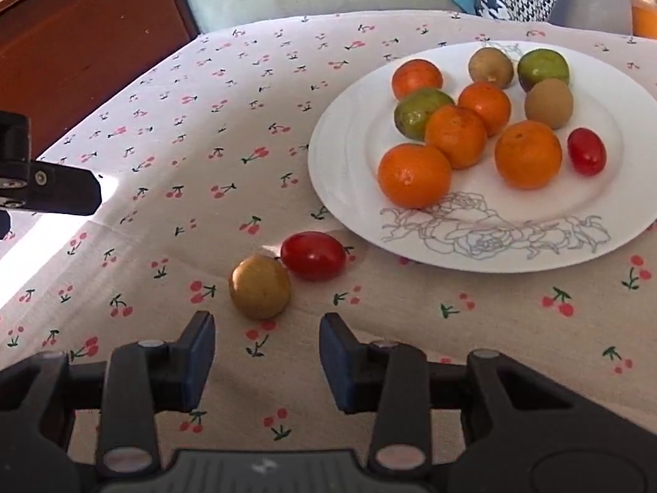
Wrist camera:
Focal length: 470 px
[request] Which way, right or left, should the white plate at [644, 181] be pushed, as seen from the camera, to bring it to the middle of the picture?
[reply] left
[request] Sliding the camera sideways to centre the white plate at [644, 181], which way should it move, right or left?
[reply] right
